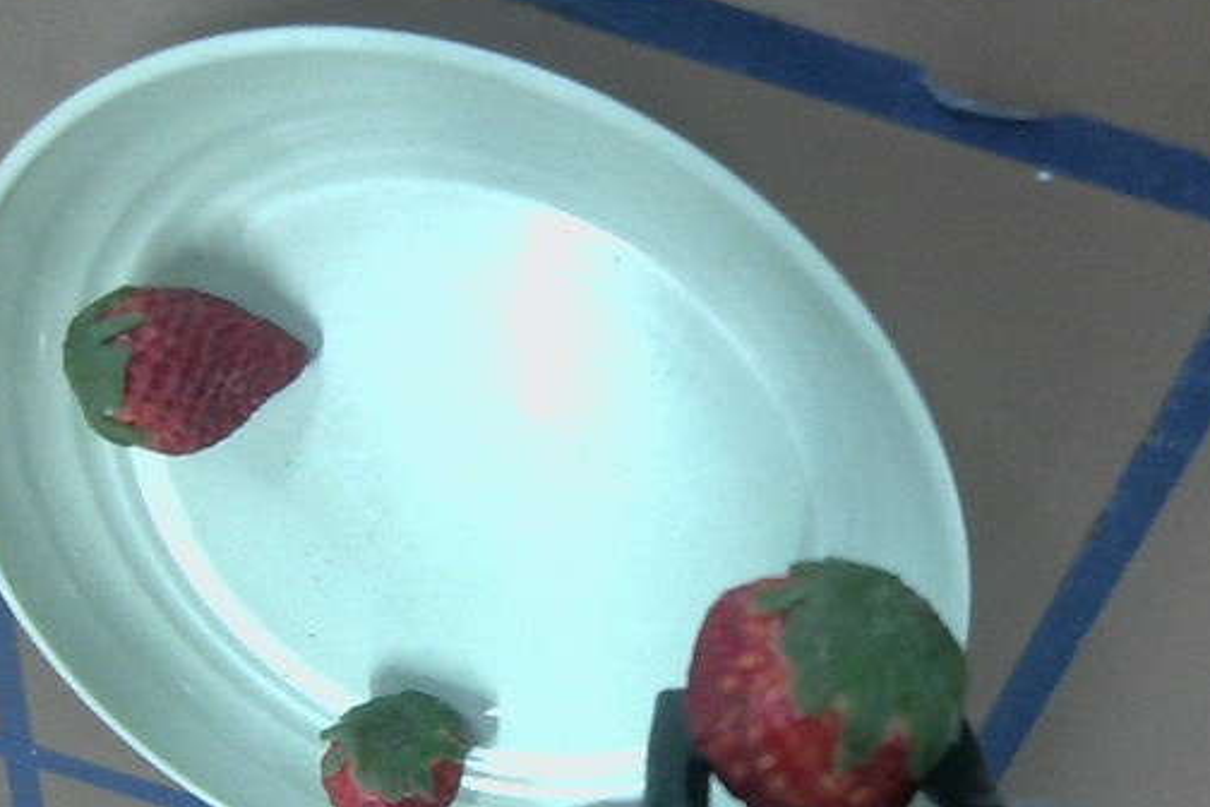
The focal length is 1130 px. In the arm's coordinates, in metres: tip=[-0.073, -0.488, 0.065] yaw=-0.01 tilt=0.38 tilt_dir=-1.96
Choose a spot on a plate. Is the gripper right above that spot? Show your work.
Plate: at (594, 397)
Where the gripper would land: (841, 516)
Gap right in the picture ≈ -0.047 m
Gap up in the picture ≈ 0.020 m
Picture right, in the arm's axes = (cos(yaw), sin(yaw)) = (cos(-0.01), sin(-0.01)) = (1.000, -0.010)
Picture up, in the arm's axes = (-sin(yaw), cos(yaw)) = (0.010, 1.000)
Move = gap right * picture right + gap up * picture up = -0.047 * (1.000, -0.010) + 0.020 * (0.010, 1.000) = (-0.047, 0.020) m
New position = tip + move = (-0.073, -0.488) + (-0.047, 0.020) = (-0.120, -0.468) m
Length of the move = sqrt((-0.047)^2 + 0.020^2) = 0.051 m
Lined up (within 0.02 m)? 0.051 >= 0.02, so no
